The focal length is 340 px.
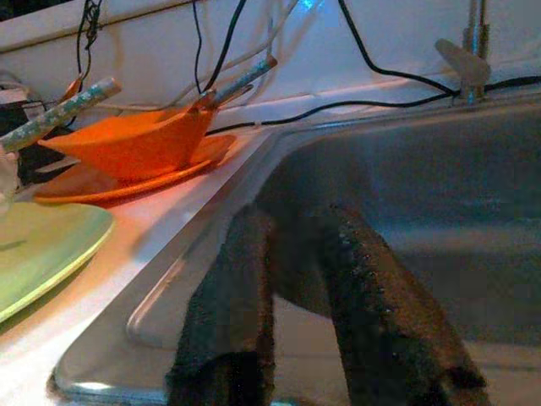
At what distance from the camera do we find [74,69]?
558 millimetres

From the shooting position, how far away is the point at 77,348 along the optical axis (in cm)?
12.9

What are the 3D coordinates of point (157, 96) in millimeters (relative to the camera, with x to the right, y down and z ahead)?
(-181, -166, 540)

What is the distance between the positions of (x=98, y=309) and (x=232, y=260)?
117mm

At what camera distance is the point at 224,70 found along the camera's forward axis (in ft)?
1.615

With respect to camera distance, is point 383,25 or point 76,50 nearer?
point 383,25

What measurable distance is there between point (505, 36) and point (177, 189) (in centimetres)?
41.5

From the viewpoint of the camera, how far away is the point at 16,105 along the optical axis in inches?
20.61

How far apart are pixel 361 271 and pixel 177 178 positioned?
277 mm

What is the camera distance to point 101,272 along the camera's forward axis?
188 mm

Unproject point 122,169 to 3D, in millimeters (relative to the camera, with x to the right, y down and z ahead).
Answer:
(-141, -28, 320)

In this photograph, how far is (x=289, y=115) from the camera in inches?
19.51

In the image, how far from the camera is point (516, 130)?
0.341 m

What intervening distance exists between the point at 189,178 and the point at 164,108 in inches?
10.24

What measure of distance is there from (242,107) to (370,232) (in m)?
0.468

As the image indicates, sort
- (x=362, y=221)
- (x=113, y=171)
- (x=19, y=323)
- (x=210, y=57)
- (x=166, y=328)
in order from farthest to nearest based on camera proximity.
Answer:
(x=210, y=57) → (x=113, y=171) → (x=19, y=323) → (x=166, y=328) → (x=362, y=221)

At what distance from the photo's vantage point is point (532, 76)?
39.7 cm

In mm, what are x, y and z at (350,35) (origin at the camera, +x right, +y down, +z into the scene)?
(105, -216, 440)

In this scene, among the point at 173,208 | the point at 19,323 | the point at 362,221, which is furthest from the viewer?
the point at 173,208

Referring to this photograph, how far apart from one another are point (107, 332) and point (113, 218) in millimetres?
104

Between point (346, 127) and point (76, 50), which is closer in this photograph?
point (346, 127)

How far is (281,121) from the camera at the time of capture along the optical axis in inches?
19.59

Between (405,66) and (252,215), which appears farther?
(405,66)
